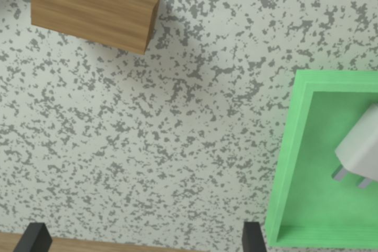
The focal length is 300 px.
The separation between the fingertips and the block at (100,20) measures 10.6 cm.
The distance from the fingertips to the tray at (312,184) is 19.1 cm.
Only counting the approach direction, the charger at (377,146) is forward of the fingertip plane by 9.3 cm.
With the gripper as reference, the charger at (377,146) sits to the right.
